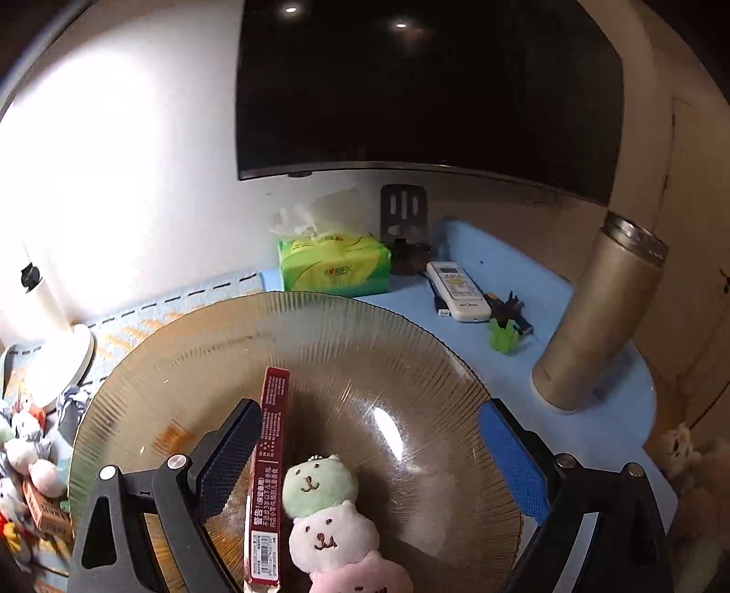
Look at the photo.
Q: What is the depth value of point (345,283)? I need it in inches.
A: 12.9 inches
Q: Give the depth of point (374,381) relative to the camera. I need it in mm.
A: 207 millimeters
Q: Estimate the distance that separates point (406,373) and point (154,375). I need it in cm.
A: 19.4 centimeters
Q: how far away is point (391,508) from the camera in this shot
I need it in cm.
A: 15.6 centimeters
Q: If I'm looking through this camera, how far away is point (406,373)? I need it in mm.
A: 197 millimeters
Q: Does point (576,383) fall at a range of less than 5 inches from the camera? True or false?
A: false
